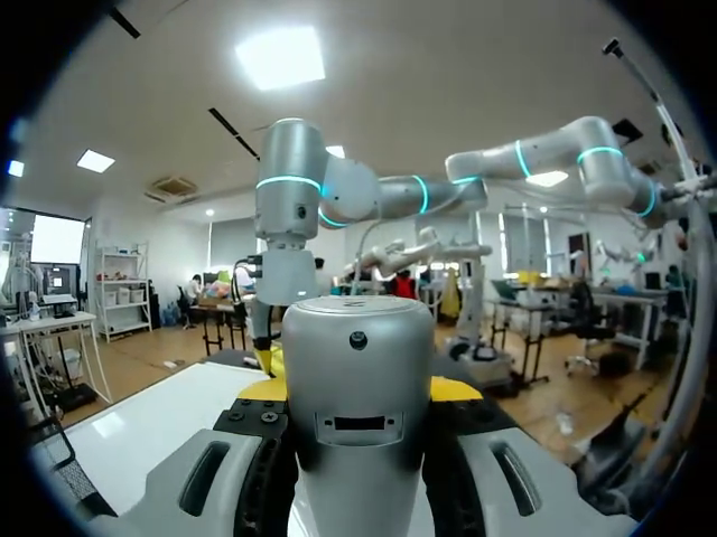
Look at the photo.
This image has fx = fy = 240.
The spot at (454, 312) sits 4.08 metres from the camera.
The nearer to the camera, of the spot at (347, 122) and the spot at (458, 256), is the spot at (458, 256).
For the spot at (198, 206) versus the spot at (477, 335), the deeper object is the spot at (198, 206).
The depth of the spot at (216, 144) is 2.18 metres.
